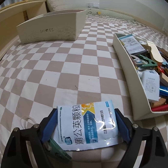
### Depth check: is the cream container at x=128, y=72 in front of the blue-and-white medicine sachet at x=87, y=125 from the camera's point of view? Answer in JSON.
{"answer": false}

### So how far away from us is the cream box marked SHOES at x=49, y=31 in this picture? Report lengths in metres. Answer in JSON.
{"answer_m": 0.238}

### The green clip at x=57, y=148 to the cream box marked SHOES at x=49, y=31, how far? Report lengths in metres. Answer in JSON.
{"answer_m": 0.348}

### For this image, determine the depth of the green clip at x=57, y=148. Report lengths in metres. Answer in JSON.
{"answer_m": 0.070}

### Please estimate how far the cream container at x=128, y=72 lies from the blue-and-white medicine sachet at x=87, y=125. Report lengths in metres. Answer in JSON.
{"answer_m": 0.124}

